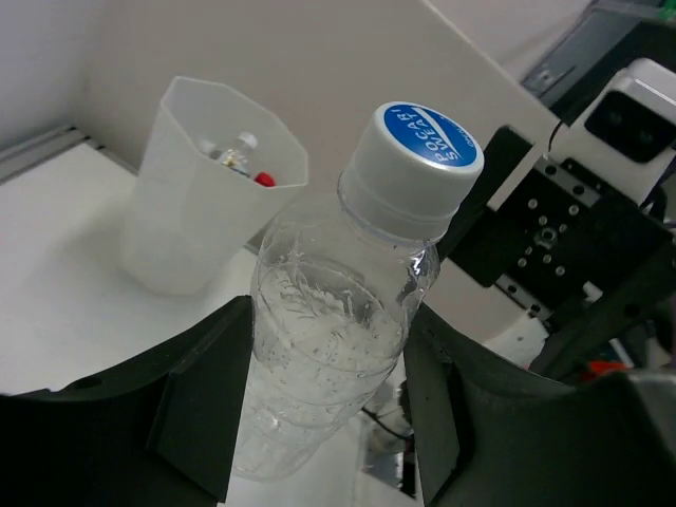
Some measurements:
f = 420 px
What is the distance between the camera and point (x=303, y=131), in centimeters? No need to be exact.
It's about 78 centimeters away.
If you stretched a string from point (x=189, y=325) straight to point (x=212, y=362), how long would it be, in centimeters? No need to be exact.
60 centimeters or so.
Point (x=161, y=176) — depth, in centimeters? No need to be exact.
Roughly 53 centimeters from the viewpoint.
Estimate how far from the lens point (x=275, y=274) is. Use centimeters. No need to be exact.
I'd estimate 13 centimeters.
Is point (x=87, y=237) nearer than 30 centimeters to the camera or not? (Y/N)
N
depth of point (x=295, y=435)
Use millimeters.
Its depth is about 162 millimeters.
